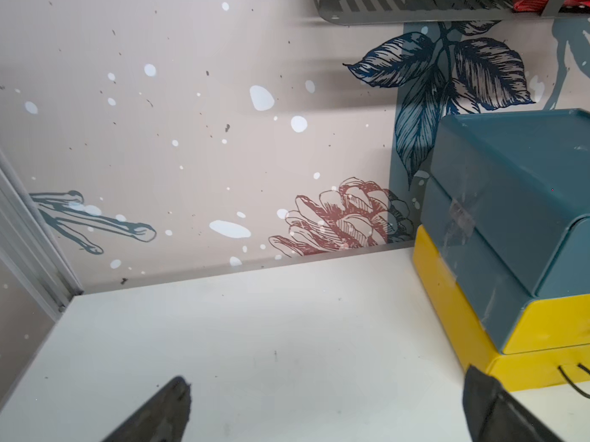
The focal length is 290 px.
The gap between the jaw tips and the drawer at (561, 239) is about 18.8 centimetres.
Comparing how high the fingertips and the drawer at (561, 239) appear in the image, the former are lower.
